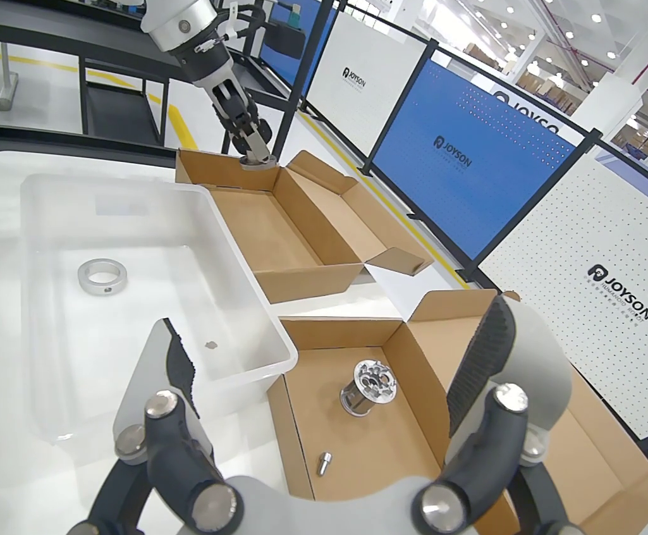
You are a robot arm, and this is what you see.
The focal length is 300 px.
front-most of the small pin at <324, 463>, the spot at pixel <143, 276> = The small pin at <324, 463>.
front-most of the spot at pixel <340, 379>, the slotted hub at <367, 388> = The slotted hub at <367, 388>.
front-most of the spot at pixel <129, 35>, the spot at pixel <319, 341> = The spot at pixel <319, 341>.
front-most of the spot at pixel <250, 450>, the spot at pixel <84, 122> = The spot at pixel <250, 450>.
